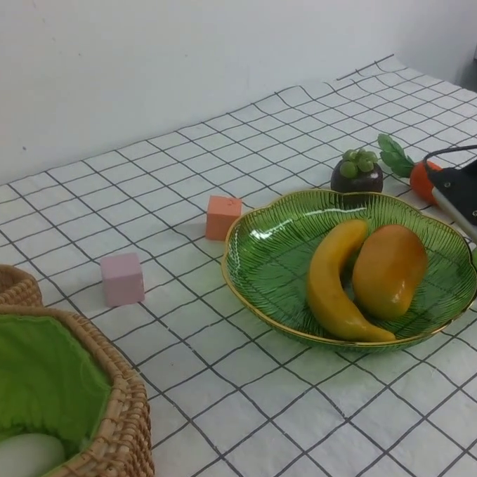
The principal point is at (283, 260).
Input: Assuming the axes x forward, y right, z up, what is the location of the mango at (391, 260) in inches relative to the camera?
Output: 22.9, 3.8, 0.0
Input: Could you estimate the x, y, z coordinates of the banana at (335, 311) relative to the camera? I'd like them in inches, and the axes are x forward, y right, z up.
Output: 22.2, 1.7, -1.8
